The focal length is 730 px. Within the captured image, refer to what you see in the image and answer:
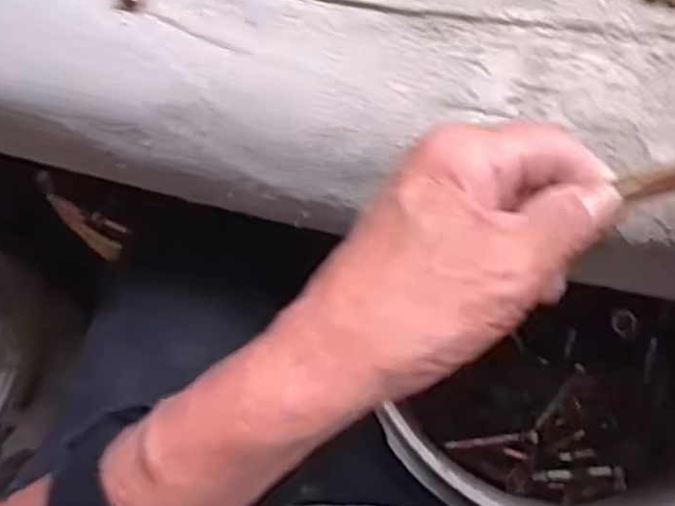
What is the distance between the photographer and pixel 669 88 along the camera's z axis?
0.883 ft

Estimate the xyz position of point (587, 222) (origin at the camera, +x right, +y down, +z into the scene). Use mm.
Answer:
(82, -10, 231)

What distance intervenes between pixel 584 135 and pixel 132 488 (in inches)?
7.42

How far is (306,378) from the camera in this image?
0.711ft

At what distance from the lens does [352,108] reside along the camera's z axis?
0.929 feet

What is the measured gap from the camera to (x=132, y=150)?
1.030ft

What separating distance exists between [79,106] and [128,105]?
0.064 feet

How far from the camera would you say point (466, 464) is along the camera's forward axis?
0.542 m

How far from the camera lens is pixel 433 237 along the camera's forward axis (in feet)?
0.698

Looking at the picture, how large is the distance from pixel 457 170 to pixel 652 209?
0.310 ft

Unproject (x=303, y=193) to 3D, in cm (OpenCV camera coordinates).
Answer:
(-1.2, -2.6, 30.7)

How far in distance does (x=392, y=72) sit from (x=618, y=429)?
370mm

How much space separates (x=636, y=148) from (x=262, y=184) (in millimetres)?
151

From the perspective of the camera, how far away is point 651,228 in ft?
0.866

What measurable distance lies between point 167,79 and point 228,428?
0.476ft

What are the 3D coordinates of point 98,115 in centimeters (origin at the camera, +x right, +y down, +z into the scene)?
(-9.2, -5.7, 31.0)

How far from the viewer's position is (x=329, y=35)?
294mm

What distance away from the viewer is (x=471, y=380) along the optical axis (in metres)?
0.629
